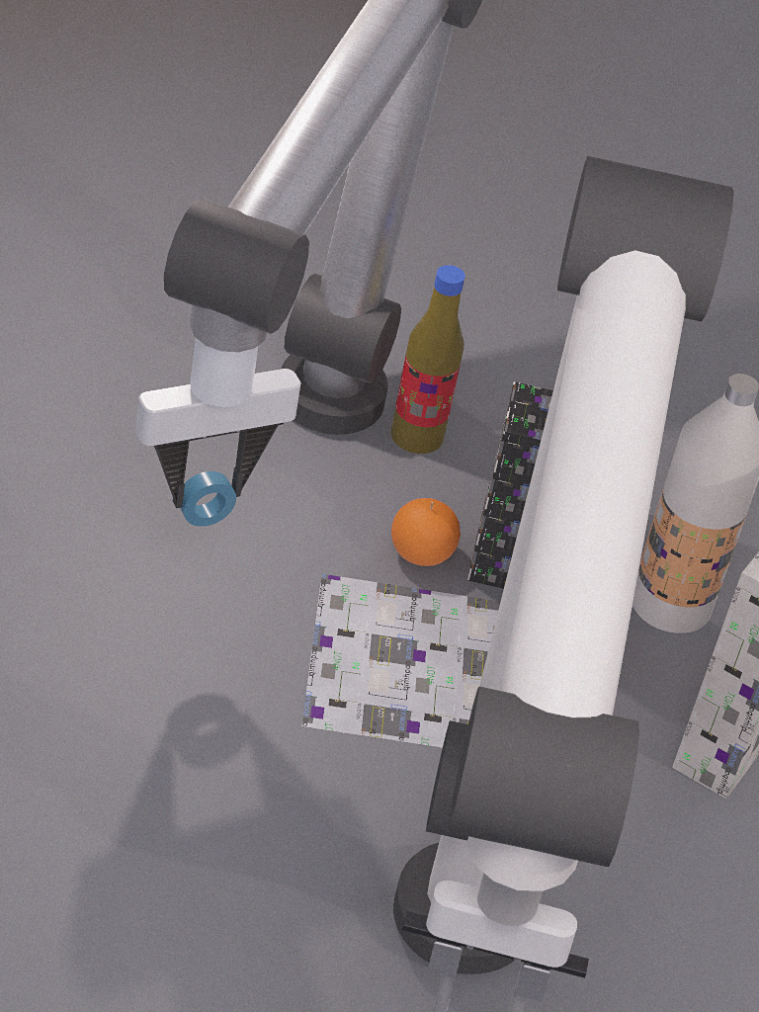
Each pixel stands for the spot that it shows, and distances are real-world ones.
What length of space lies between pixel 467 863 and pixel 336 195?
3.670 ft

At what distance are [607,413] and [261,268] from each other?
520mm

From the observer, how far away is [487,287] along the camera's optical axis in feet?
9.433

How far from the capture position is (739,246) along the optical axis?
3.005 meters

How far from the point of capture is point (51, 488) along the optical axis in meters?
2.528

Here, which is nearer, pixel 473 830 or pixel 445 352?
pixel 473 830

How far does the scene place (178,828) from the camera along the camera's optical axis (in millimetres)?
2234

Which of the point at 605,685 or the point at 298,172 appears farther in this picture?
the point at 298,172

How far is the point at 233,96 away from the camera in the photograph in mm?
3080

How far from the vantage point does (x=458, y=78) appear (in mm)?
3182

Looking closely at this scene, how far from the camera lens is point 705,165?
10.236 feet

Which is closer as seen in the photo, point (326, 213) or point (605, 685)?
point (605, 685)

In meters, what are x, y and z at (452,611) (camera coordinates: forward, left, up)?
(2.483, -0.075, -0.109)

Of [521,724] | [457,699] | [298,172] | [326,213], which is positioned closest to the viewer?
[521,724]

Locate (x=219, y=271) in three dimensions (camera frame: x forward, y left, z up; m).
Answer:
(2.082, 0.139, 0.204)

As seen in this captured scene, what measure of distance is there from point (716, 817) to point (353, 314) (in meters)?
0.663

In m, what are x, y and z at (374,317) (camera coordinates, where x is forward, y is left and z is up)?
(2.571, 0.006, 0.202)

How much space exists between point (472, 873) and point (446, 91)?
1.365 meters

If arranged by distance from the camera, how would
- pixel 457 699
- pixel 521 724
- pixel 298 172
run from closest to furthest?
pixel 521 724 < pixel 298 172 < pixel 457 699

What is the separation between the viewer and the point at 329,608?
246.1 centimetres

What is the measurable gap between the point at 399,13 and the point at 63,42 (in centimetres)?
92.0

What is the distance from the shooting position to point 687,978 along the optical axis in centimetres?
219.4

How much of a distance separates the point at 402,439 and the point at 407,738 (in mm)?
418
